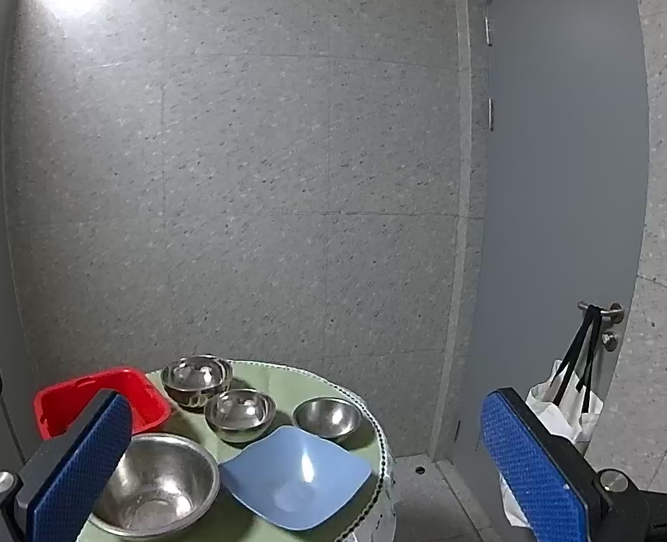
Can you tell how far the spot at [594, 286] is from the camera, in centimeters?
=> 103 centimeters
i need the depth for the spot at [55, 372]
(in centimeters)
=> 151 centimeters
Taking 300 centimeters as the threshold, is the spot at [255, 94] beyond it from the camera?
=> No
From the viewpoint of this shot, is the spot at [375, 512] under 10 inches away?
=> No
